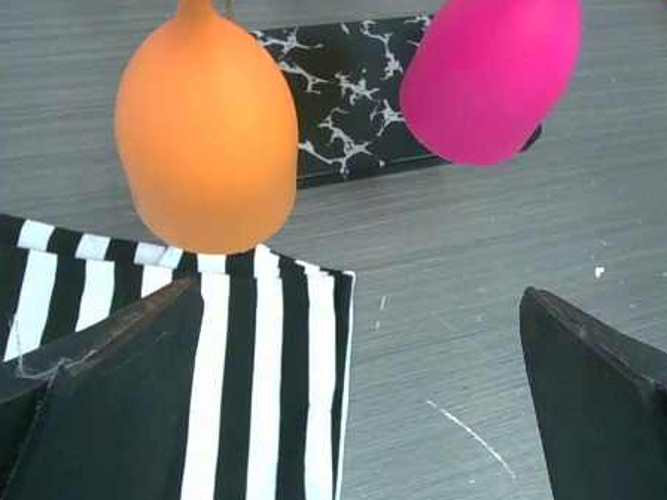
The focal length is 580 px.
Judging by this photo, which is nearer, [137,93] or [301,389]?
[137,93]

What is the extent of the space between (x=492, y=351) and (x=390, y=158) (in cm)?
16.4

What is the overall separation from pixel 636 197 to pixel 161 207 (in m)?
0.419

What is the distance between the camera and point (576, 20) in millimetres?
258

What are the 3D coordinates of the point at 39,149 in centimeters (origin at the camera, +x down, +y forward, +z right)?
(-7.2, 42.6, -21.1)

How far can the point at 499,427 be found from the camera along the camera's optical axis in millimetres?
406

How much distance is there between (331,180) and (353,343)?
0.407 feet

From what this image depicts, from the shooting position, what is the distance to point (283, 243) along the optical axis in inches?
16.91

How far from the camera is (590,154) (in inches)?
19.77

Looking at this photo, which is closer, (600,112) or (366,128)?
(366,128)

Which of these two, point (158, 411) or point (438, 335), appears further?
point (438, 335)

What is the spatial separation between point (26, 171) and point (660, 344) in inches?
19.43

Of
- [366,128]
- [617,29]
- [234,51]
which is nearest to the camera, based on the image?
[234,51]

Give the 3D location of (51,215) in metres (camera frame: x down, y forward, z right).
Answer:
(-0.024, 0.411, -0.194)

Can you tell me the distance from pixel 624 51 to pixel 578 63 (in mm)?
60

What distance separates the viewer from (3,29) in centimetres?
45.5

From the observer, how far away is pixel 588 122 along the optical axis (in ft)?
1.686

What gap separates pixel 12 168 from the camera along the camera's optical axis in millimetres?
418

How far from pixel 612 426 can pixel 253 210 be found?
18.8 centimetres

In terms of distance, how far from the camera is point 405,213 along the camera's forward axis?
1.486ft

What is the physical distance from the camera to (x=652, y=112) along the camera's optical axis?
1.744 feet

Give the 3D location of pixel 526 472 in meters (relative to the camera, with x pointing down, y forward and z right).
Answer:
(0.153, 0.398, 0.133)

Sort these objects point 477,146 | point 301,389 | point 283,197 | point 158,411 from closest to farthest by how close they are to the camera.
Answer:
point 158,411, point 283,197, point 477,146, point 301,389
